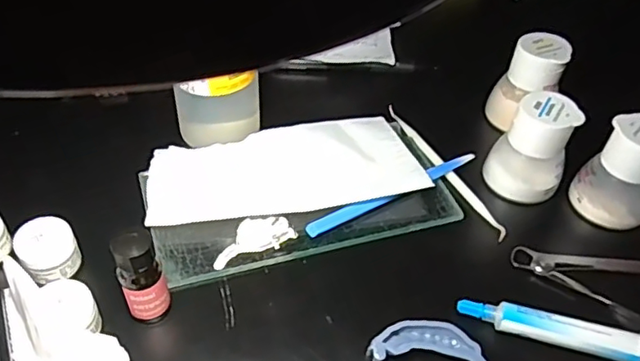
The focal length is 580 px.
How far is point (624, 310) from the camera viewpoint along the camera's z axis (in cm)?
34.5

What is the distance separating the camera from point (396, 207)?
0.391 m

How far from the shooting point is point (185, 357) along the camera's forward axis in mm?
308

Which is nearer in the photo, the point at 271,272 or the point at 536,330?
the point at 536,330

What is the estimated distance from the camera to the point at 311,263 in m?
0.359

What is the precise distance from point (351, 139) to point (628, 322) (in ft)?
0.701

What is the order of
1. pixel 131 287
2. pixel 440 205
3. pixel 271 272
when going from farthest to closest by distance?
pixel 440 205
pixel 271 272
pixel 131 287

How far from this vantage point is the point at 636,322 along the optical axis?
33.8 cm

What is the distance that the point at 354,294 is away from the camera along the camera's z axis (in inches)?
13.58

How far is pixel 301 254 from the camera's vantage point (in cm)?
36.2

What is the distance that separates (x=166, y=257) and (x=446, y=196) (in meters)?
0.193

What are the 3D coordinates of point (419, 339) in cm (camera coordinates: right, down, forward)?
(5.6, 8.9, 32.0)

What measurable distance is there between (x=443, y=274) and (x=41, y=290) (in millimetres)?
234

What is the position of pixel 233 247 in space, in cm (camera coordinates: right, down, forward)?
(-5.4, 4.2, 35.8)

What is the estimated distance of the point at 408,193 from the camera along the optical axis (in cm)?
39.4

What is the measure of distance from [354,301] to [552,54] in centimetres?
22.9

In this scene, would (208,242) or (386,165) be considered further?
(386,165)

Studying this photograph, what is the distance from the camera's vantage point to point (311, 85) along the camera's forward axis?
0.509 metres

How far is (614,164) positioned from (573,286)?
83 millimetres

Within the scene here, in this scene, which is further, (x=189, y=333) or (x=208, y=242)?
(x=208, y=242)

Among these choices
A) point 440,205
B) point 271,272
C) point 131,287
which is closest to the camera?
point 131,287

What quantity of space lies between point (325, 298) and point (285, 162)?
0.109 meters

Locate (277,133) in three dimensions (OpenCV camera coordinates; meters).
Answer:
(-0.031, -0.033, 0.421)
